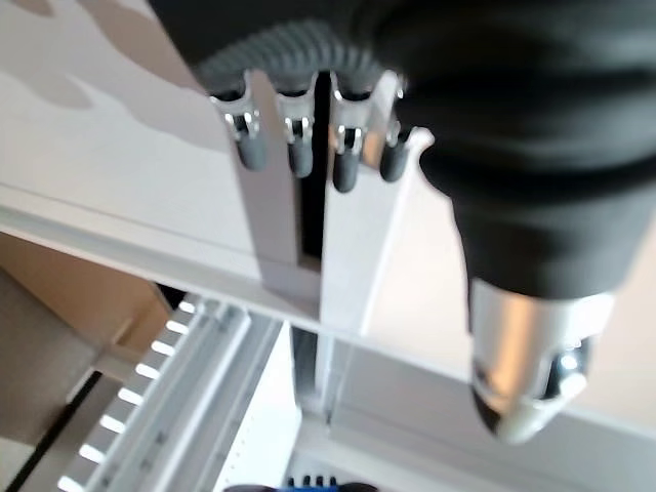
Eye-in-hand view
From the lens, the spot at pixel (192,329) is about 40.3 cm away.
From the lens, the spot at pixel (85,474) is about 29.4 cm away.
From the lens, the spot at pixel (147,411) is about 33.2 cm away.
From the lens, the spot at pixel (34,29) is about 19.8 cm away.
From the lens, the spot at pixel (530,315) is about 6.6 cm away.
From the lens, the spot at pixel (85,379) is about 102.3 cm away.
